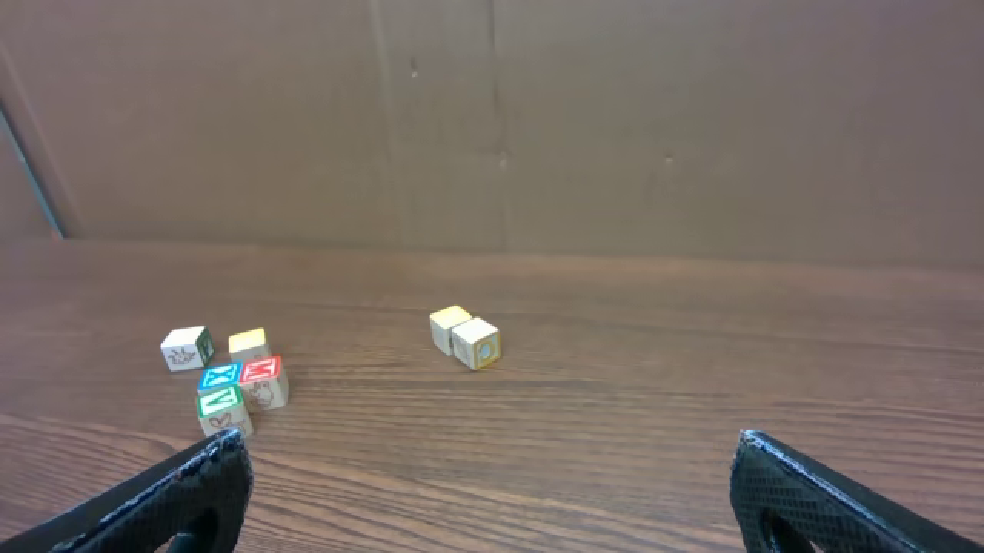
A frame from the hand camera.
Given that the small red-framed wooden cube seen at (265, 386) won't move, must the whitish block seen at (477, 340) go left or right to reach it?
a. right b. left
b.
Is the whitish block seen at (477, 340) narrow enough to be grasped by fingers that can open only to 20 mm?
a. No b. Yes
a.
